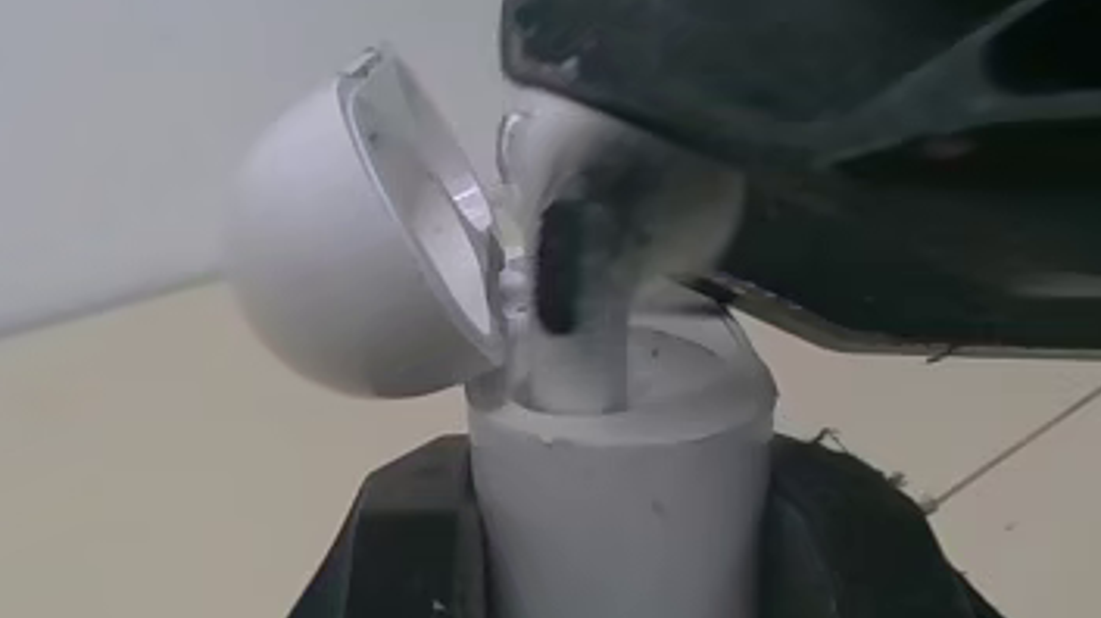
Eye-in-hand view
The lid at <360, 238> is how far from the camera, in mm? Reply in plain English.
From where the picture was taken, the lid at <360, 238> is about 71 millimetres away.
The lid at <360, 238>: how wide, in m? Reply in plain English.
The width of the lid at <360, 238> is 0.017 metres.
